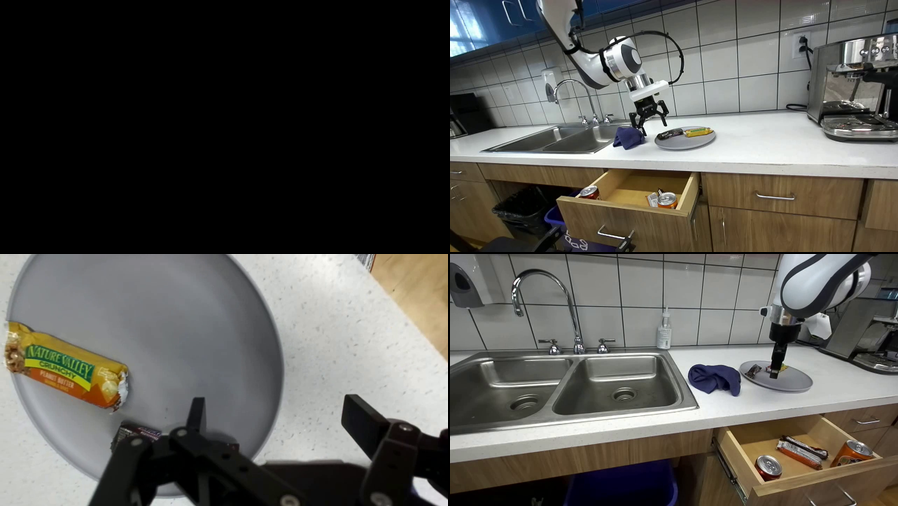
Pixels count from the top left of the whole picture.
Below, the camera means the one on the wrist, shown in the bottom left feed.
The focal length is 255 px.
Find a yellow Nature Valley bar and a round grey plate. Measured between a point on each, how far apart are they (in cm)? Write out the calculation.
Yellow Nature Valley bar: at (65, 366), depth ≈ 22.4 cm
Round grey plate: at (157, 324), depth ≈ 22.9 cm
Offset across the image ≈ 8.8 cm
Depth offset = 22.9 − 22.4 = 0.5 cm
Distance = √(offset across the image² + depth offset²) = √(8.8² + 0.5²) = 8.8 cm
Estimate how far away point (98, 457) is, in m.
0.277
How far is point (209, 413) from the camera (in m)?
0.245
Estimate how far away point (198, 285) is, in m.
0.214
